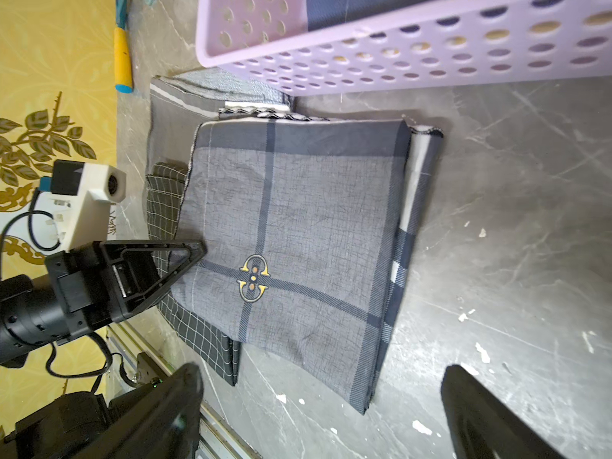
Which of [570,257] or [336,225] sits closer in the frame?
[570,257]

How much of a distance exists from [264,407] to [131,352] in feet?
1.23

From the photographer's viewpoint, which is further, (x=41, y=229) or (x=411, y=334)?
(x=41, y=229)

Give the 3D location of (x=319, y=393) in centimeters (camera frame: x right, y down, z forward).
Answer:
(1.3, 13.5, 22.7)

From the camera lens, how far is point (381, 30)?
0.11 metres

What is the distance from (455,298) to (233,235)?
0.20 m

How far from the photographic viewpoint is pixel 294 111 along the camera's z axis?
238 mm

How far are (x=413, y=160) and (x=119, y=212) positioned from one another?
60.3cm

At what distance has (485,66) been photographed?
12.9 cm

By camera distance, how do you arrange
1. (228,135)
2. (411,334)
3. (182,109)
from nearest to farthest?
(411,334) < (228,135) < (182,109)

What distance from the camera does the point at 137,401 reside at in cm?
37.1

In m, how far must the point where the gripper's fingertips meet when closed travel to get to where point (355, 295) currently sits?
0.11

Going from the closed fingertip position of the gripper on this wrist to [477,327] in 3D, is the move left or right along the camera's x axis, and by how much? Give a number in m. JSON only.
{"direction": "right", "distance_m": 0.100}

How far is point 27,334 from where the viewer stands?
0.760 feet

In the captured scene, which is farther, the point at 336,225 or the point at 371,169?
the point at 336,225

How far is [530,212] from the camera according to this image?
13.6 centimetres

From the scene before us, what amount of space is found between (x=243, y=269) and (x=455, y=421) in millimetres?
205

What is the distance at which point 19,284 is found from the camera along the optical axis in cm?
23.7

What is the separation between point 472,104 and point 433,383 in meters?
0.17

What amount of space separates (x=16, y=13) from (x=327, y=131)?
0.65 metres

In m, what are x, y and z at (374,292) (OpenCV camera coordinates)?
(0.051, 0.043, 0.188)

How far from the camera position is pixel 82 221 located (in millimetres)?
248

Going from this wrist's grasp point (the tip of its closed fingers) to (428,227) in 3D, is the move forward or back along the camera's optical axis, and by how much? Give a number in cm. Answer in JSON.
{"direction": "forward", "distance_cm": 7.4}

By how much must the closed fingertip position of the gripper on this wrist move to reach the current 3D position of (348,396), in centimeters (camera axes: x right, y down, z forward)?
(3.0, 7.3, 10.8)

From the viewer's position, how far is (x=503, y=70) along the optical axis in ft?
0.43

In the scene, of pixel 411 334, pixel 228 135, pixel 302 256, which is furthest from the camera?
pixel 228 135

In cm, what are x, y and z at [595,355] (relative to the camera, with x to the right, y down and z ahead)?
(14.2, 5.8, 12.1)
